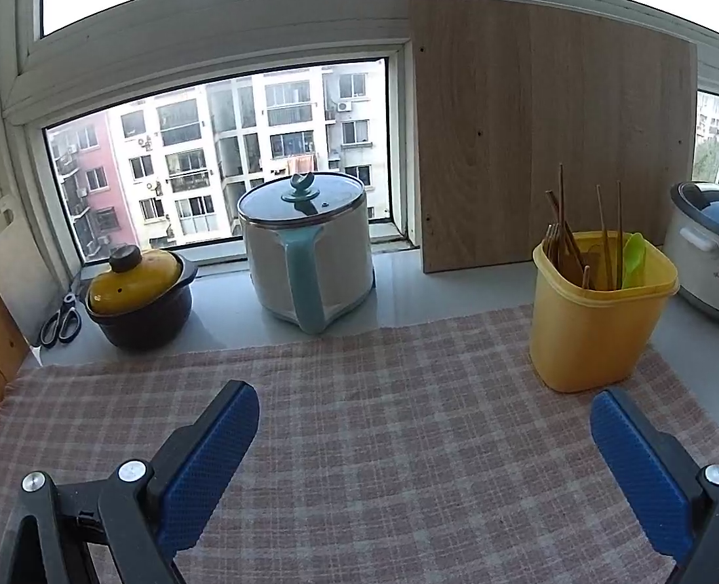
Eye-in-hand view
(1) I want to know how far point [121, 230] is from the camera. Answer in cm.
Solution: Approximately 66.3 centimetres.
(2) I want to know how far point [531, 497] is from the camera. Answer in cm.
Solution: Approximately 29.3 centimetres.
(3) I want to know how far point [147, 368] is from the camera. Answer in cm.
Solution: Approximately 47.1 centimetres.
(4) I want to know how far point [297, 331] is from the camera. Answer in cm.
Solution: Approximately 51.8 centimetres.
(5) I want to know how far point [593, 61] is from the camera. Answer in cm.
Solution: Approximately 46.7 centimetres.
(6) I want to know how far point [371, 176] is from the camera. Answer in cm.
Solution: Approximately 66.8 centimetres.
